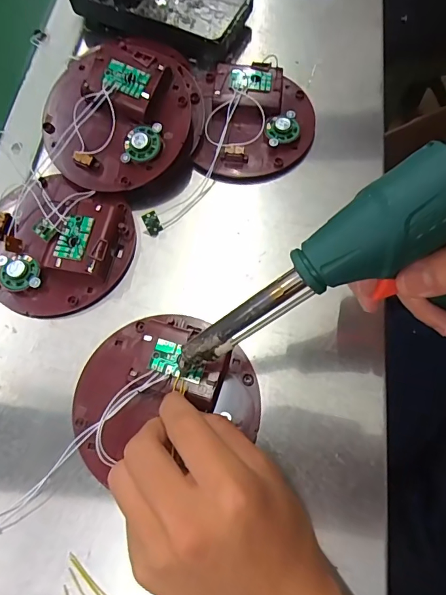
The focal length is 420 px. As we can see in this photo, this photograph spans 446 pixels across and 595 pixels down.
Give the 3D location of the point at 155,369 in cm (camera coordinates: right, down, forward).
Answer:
(-4.3, 4.6, 27.1)

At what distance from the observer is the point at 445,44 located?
31.23 inches

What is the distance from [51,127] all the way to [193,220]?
5.56 inches

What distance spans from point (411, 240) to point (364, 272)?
26 millimetres

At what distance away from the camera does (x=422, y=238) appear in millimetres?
191

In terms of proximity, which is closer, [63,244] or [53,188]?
[63,244]

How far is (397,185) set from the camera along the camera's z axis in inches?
7.51

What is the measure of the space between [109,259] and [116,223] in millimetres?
28

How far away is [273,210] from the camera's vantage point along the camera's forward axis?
0.344 metres

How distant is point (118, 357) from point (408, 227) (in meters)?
0.201

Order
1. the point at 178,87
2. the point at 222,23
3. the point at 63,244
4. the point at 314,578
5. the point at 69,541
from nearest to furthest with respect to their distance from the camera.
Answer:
the point at 314,578
the point at 69,541
the point at 63,244
the point at 178,87
the point at 222,23

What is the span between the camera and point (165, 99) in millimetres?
334

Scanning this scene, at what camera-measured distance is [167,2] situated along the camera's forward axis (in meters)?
0.426

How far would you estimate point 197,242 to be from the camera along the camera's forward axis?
336 millimetres

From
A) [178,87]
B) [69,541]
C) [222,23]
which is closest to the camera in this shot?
[69,541]

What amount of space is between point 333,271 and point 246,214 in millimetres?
155

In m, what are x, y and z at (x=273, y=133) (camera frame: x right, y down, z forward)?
(0.042, -0.139, 0.357)

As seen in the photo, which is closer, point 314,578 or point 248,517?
point 248,517

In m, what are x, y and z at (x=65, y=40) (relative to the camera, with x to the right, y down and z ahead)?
(-0.161, -0.263, 0.431)

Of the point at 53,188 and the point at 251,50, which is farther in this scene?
the point at 251,50

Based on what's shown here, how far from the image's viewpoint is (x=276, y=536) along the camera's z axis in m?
0.198

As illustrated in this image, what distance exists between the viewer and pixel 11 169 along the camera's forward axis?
1.193 feet

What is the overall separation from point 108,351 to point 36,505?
0.105 metres
